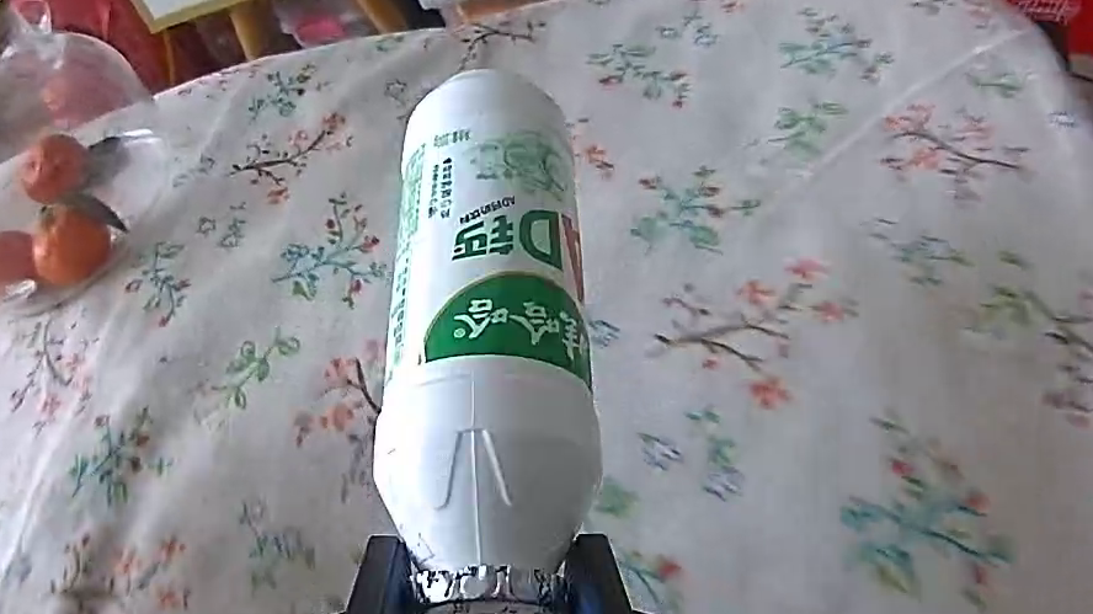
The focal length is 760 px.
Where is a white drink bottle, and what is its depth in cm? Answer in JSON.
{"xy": [488, 436], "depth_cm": 11.2}
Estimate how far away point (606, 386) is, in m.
0.21
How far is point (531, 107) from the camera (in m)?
0.15
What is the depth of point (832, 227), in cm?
22.1
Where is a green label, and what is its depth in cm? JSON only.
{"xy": [508, 314], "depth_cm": 12.3}
